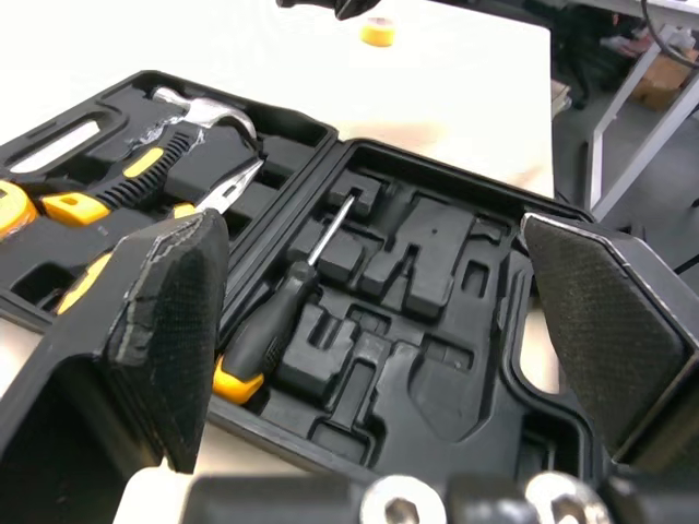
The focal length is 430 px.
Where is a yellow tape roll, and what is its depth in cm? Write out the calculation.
Location: (376, 31)
Endpoints: (360, 32), (395, 32)
Size in pixels = 395 - 360 = 35 px
Actual size ≈ 4.6 cm
Distance from the camera = focal length · actual size / size in pixels = 430 · 4.6 / 35 = 56.5 cm
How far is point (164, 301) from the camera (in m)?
0.062
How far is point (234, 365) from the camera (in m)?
0.197
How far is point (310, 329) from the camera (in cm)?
22.2
